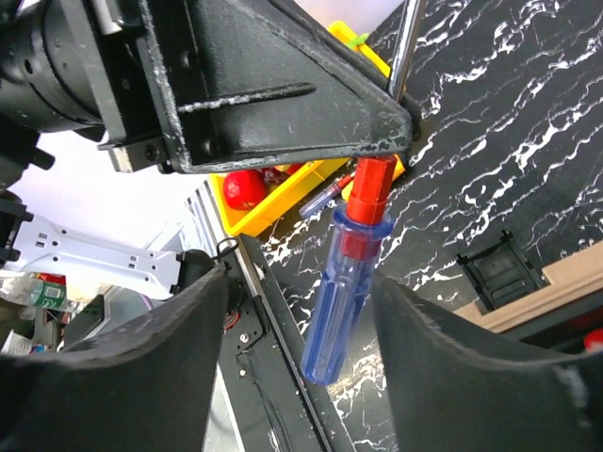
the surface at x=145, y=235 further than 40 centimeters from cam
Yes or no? Yes
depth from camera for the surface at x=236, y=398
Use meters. 0.575
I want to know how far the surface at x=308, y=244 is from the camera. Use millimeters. 606
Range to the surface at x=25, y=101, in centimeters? 17.0
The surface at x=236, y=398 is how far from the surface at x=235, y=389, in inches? 0.6
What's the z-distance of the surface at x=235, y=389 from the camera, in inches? 22.9
